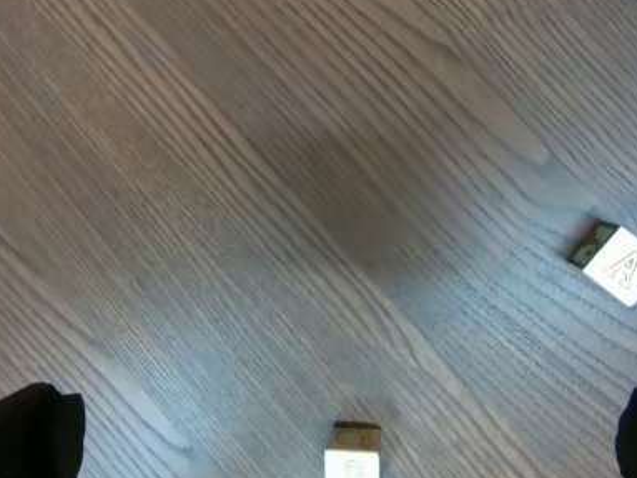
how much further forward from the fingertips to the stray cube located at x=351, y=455 143 mm.
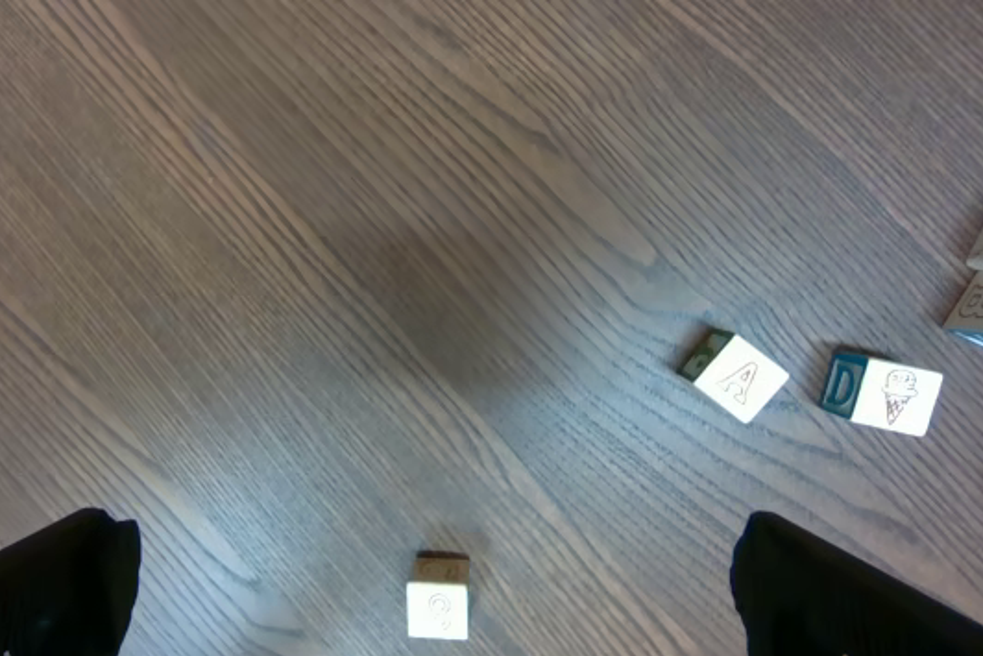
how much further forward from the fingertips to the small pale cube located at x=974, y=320 171 mm.
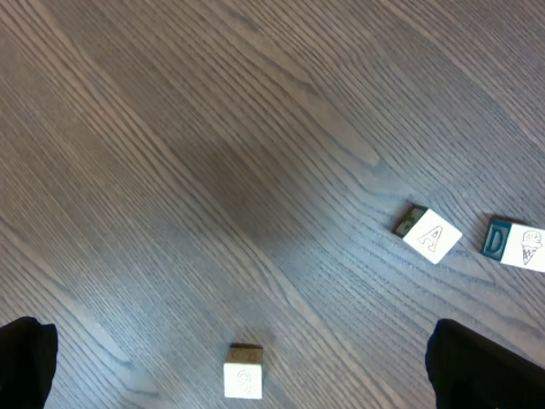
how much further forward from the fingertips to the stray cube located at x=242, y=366 143 mm.
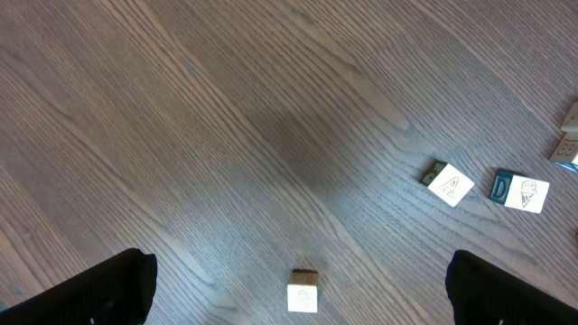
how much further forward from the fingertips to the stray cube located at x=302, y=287 143 mm.
